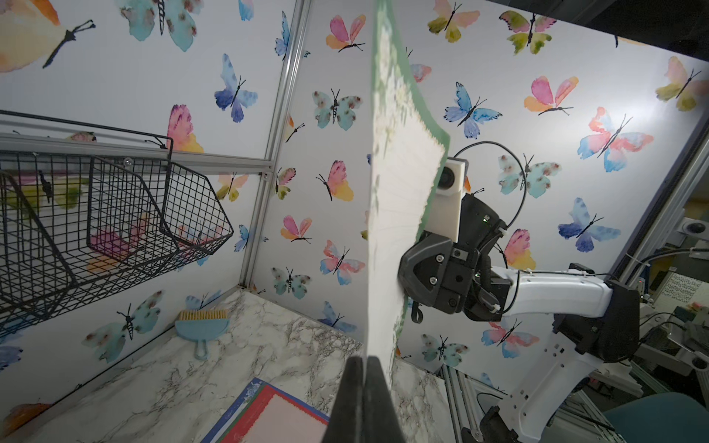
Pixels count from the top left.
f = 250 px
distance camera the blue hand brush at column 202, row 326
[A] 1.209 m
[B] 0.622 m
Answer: B
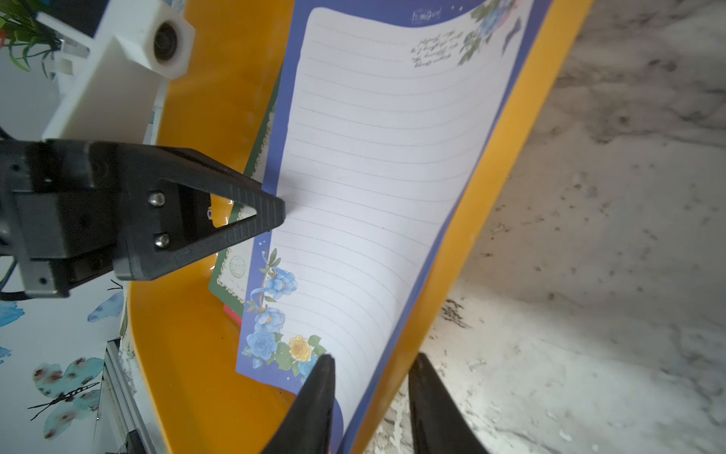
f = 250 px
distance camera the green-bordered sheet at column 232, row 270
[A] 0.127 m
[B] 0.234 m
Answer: B
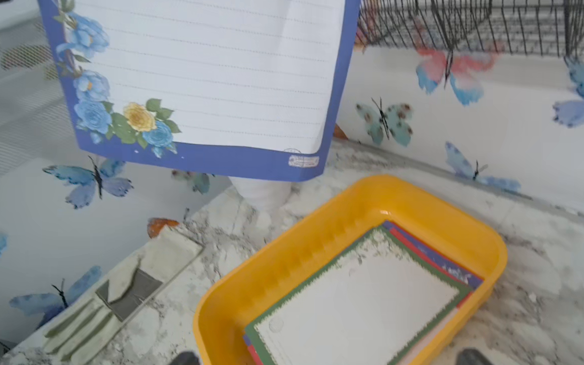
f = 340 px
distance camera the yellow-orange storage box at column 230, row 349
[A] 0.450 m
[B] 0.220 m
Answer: A
